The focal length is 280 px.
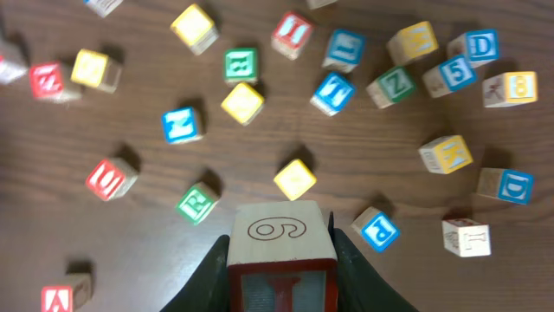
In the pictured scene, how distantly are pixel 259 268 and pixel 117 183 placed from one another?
0.834ft

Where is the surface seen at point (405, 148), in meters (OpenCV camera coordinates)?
(0.144, -0.007, 0.307)

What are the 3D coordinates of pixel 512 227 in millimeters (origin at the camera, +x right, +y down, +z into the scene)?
(263, 81, 308)

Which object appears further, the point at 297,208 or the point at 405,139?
the point at 405,139

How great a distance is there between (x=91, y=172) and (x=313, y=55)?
0.277 metres

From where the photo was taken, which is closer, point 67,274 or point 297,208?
point 297,208

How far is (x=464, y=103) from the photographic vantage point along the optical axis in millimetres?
308

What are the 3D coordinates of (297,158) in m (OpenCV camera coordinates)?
(0.025, 0.004, 0.307)

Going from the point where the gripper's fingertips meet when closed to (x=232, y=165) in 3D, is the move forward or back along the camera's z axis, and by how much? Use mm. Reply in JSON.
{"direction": "forward", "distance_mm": 213}

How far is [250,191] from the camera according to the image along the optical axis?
1.009 ft

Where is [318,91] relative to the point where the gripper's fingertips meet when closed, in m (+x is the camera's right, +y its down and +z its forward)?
(0.044, -0.097, 0.181)

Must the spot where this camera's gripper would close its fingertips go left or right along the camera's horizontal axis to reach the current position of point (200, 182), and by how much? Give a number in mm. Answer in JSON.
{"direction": "left", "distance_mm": 80}

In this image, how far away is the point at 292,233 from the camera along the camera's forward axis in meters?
0.086

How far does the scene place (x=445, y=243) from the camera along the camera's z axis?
30.5 centimetres

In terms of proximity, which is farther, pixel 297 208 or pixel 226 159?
pixel 226 159

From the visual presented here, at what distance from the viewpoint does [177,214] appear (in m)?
0.308

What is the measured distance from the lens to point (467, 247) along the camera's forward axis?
0.909ft

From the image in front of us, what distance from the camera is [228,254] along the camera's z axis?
79 mm

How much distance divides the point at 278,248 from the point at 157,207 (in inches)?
10.42

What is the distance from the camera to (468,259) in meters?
0.307

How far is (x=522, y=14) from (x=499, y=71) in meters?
0.068

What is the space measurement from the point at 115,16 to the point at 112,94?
3.39 inches

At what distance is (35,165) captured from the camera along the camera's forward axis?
30.8 centimetres

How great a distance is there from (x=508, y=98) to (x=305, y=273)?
1.036ft

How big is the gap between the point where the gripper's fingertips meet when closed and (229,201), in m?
0.219
